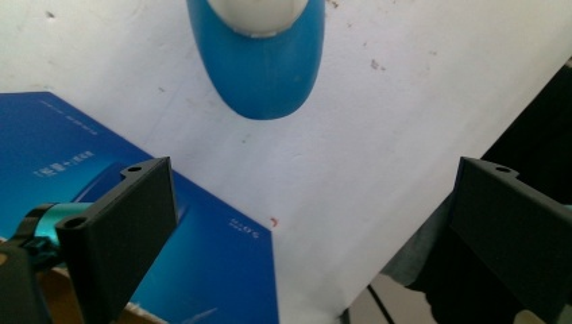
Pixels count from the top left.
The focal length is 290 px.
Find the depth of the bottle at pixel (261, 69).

10.6 centimeters

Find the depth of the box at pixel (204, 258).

20.3 centimeters

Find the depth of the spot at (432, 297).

47.5 centimeters

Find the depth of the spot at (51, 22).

24.3 centimeters

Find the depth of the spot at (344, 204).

31.8 centimeters

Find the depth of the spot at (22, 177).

15.9 centimeters

